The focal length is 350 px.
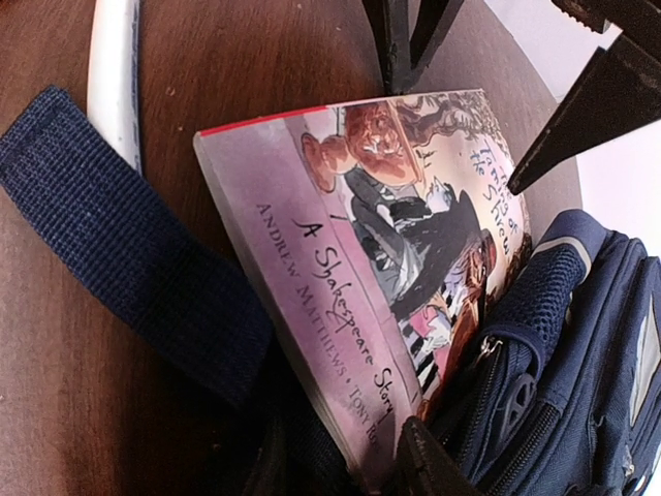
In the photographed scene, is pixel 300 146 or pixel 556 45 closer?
pixel 300 146

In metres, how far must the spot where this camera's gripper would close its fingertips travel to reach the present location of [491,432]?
0.049

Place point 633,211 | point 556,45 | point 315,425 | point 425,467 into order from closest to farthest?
point 425,467 < point 315,425 < point 556,45 < point 633,211

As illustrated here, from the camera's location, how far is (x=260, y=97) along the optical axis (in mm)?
99

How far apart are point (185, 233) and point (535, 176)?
10.5 centimetres

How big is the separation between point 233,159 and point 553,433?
14.8 centimetres

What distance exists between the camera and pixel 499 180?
0.183 meters

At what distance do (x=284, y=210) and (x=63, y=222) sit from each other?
0.183 ft

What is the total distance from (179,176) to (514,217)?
179 millimetres

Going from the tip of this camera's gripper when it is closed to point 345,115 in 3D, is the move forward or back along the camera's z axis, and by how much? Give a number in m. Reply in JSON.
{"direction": "forward", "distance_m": 0.023}

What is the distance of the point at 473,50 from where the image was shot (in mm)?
216

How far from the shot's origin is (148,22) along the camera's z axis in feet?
0.249

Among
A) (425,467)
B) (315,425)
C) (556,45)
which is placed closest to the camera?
(425,467)

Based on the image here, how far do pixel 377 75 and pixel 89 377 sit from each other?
0.147 metres

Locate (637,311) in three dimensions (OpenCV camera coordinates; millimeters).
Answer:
(169, 37, 143)

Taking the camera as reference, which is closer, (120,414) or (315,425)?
(120,414)

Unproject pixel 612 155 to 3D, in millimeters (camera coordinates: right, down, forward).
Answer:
(454, -147, 435)

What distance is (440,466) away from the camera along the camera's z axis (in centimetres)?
6.3

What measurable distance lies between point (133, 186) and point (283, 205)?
1.53 inches

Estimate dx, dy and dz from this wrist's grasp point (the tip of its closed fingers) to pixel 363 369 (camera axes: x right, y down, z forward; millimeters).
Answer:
(6, -19, 5)

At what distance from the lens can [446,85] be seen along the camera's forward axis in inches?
6.99

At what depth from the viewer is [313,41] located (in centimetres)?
11.5

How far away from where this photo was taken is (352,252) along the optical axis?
103 mm

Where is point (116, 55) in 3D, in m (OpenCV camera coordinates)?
(-0.054, -0.047, 0.066)

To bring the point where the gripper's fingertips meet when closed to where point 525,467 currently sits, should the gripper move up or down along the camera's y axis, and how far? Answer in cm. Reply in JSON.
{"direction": "down", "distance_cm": 2.6}

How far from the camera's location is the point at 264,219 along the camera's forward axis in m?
0.087
